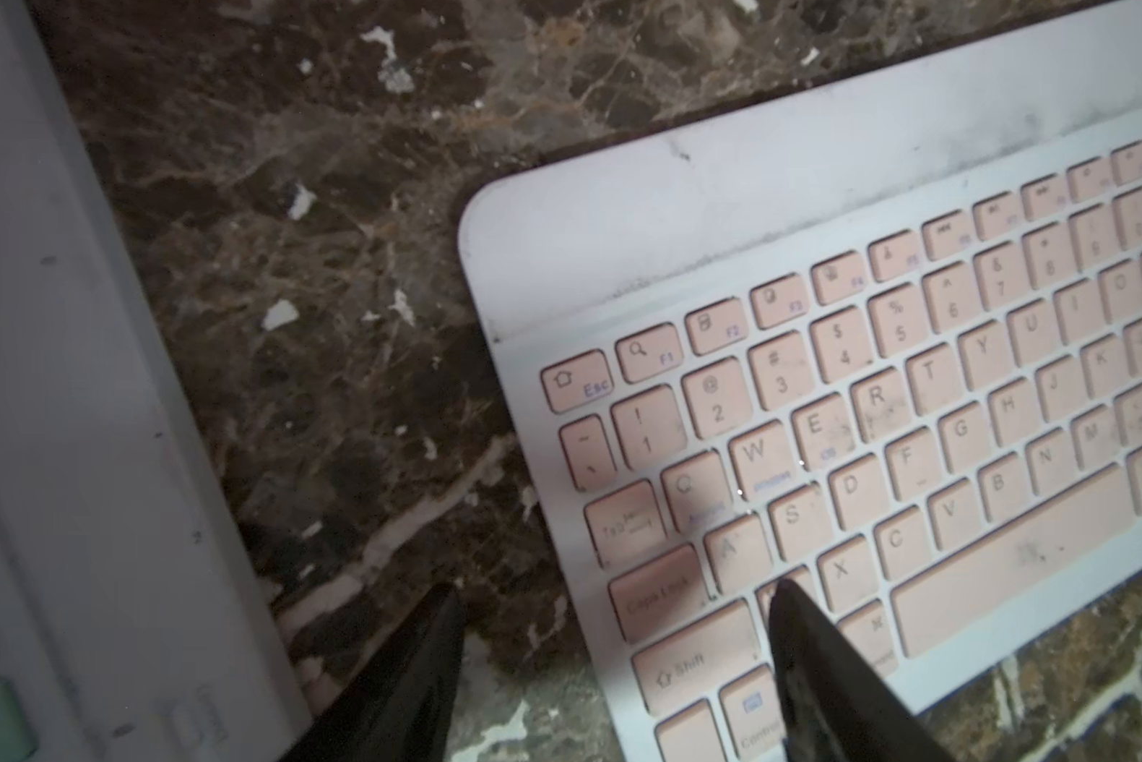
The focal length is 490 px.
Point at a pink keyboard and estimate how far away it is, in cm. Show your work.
Location: (919, 418)
Opposite edges: (875, 233), (1030, 587)
Apparent size = sqrt((1030 - 875)^2 + (587 - 233)^2) = 386 px
Actual size ≈ 10.6 cm
Distance = focal length * actual size / apparent size = 490 * 10.6 / 386 = 13.5 cm
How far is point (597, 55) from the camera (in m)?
0.10
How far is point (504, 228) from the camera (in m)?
0.10
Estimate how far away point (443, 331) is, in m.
0.10
